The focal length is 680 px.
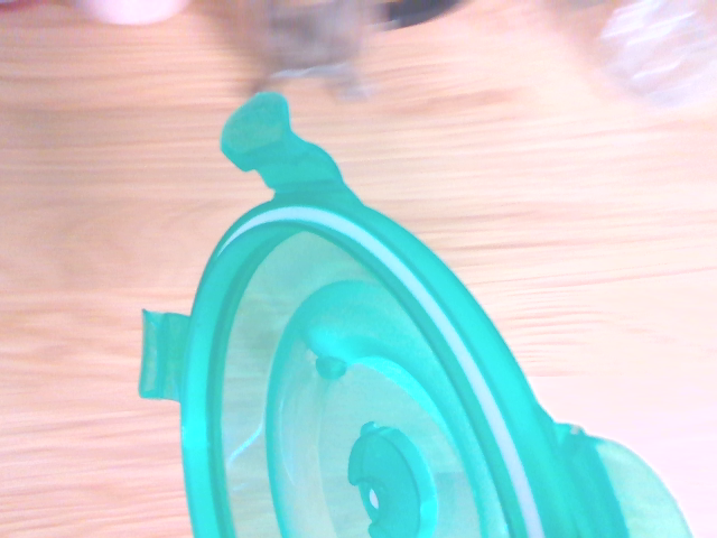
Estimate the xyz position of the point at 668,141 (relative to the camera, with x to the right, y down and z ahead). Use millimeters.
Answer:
(194, -76, 431)

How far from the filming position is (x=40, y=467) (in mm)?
358

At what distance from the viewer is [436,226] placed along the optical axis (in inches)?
15.93

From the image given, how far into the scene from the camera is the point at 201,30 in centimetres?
40.5

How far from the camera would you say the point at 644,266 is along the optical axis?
1.358 feet

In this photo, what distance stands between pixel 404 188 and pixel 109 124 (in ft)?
0.571

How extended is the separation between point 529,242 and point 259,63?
194 millimetres

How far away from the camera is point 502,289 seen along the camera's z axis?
403 millimetres

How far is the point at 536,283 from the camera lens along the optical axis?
1.334ft

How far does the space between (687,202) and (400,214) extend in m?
0.181

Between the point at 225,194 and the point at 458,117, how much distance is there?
14.9 centimetres

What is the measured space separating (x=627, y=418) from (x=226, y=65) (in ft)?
1.027

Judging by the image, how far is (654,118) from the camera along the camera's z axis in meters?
0.432

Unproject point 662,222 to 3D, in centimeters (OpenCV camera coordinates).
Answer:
(18.6, -2.5, 42.1)

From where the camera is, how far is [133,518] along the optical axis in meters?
0.362

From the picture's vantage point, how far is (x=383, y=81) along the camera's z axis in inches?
16.30

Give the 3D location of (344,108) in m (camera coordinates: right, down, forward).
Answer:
(-0.009, -0.093, 0.409)

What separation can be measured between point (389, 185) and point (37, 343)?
0.701 ft
